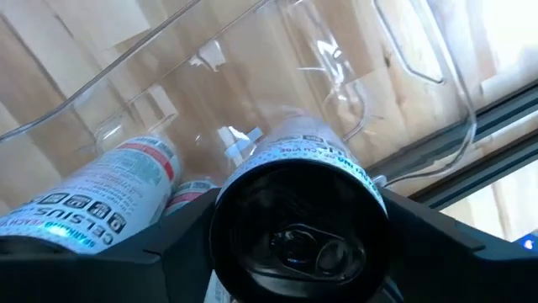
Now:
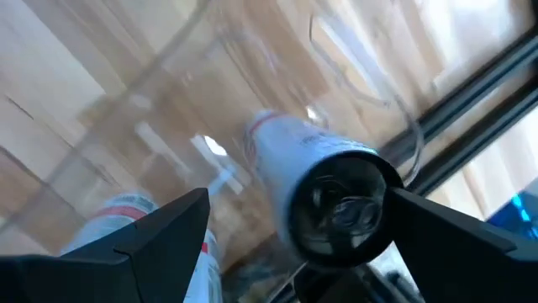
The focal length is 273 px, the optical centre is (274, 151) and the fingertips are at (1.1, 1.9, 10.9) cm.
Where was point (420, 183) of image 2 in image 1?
[439, 193]
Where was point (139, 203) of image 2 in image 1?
[161, 147]
